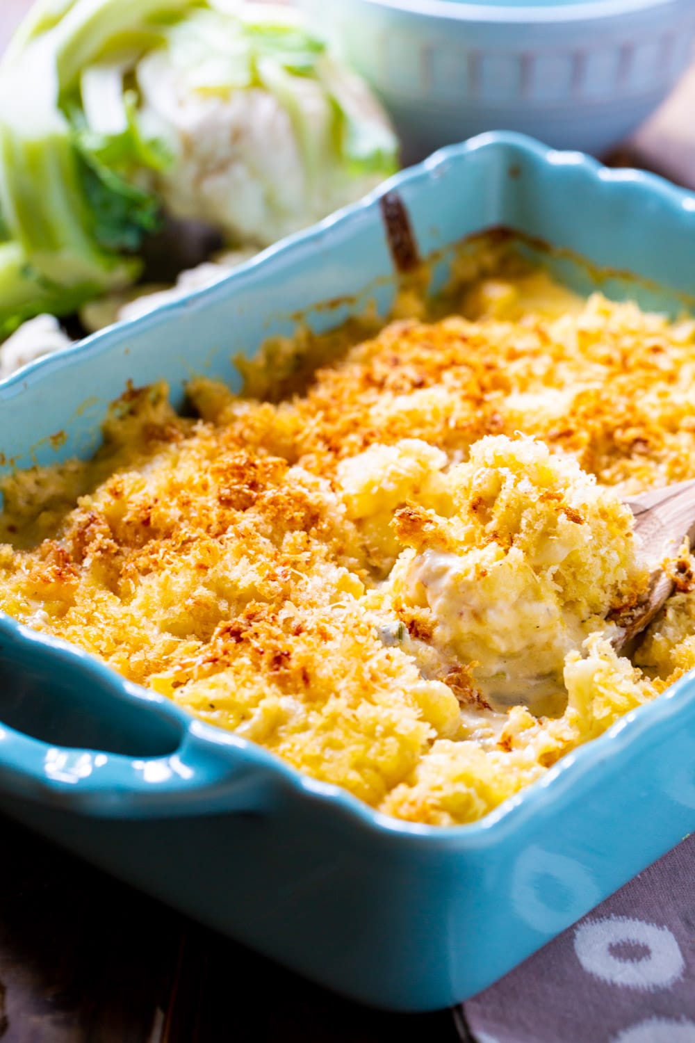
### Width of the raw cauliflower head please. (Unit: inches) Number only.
4.6

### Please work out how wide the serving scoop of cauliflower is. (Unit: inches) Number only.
3.2

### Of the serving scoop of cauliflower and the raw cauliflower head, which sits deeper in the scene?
raw cauliflower head

